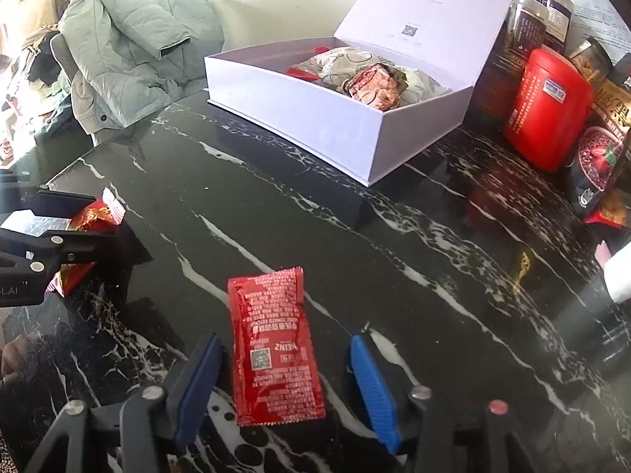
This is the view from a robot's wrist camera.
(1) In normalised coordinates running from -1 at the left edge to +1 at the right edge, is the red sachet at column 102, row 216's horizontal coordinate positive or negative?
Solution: Negative
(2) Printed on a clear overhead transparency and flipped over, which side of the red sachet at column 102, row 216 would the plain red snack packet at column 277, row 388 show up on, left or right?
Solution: Left
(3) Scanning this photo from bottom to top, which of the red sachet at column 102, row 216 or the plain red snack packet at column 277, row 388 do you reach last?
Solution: The red sachet
